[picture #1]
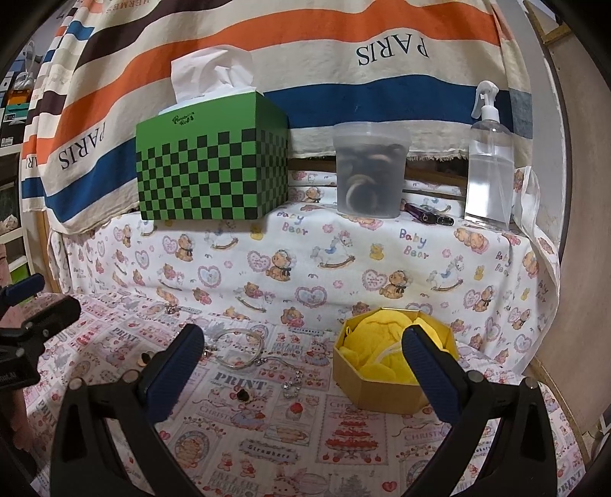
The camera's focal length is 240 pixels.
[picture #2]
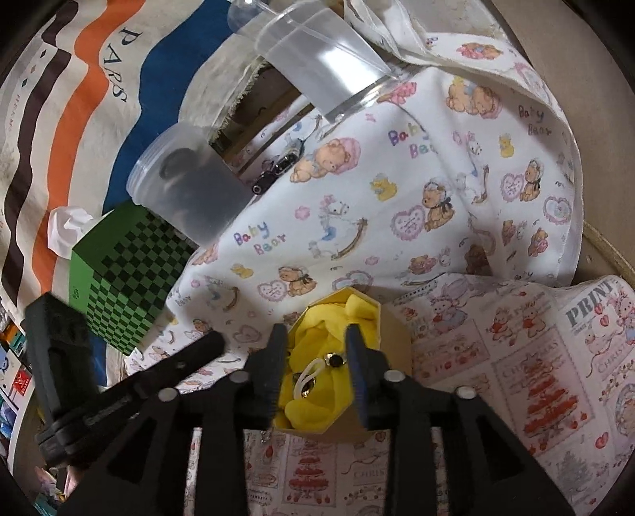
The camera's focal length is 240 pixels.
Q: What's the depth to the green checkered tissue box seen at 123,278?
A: Around 0.206m.
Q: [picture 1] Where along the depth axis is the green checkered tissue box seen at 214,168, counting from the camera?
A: Around 0.213m.
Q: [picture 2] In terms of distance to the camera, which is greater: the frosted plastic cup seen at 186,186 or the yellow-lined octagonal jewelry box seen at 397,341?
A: The frosted plastic cup.
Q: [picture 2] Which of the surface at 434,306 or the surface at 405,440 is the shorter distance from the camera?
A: The surface at 405,440.
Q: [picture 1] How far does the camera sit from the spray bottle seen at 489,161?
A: Around 0.212m.
